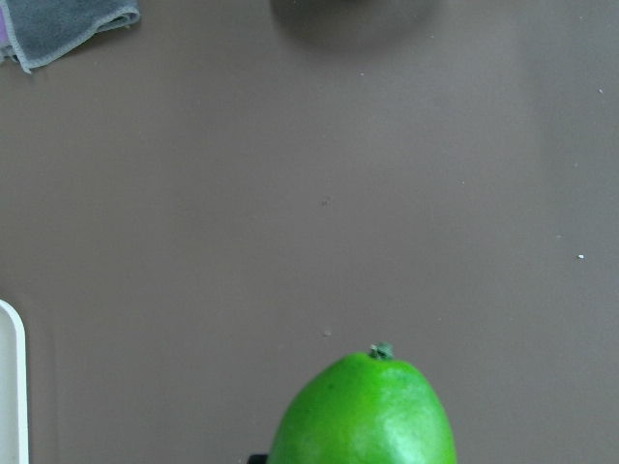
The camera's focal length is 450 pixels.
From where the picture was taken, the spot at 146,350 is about 13.0 inches away.
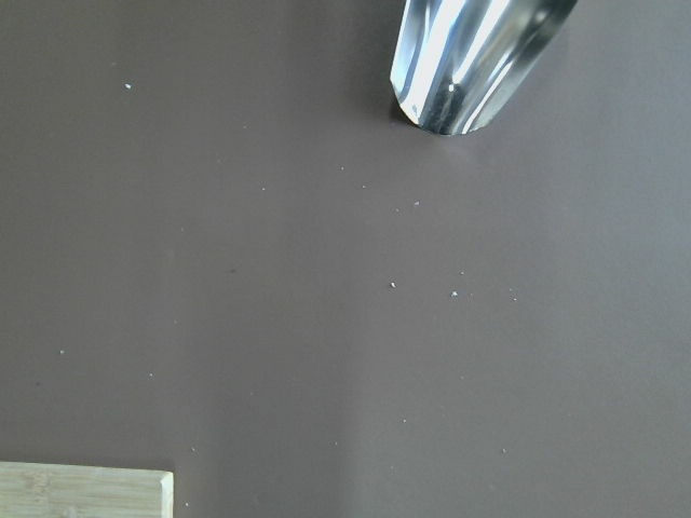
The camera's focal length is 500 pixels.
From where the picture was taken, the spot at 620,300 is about 12.4 inches away.
